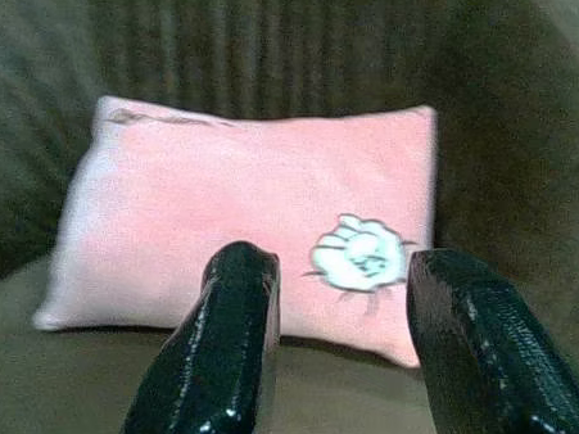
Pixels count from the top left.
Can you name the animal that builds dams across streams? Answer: The beaver
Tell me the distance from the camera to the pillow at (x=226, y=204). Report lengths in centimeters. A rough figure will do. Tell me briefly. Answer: About 48 cm from the camera.
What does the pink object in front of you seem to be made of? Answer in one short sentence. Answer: It seems to be made of soft fabric.
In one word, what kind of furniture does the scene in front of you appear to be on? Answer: Sofa
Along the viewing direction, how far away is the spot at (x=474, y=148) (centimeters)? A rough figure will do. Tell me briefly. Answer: I'd say 51 cm.
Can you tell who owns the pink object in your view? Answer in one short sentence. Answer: No, I can't tell from the photo who owns it.
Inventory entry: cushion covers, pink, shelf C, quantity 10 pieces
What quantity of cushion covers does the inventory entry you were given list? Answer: 10 pieces
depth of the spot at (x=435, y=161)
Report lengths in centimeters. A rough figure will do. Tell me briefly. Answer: Looks like 55 cm.
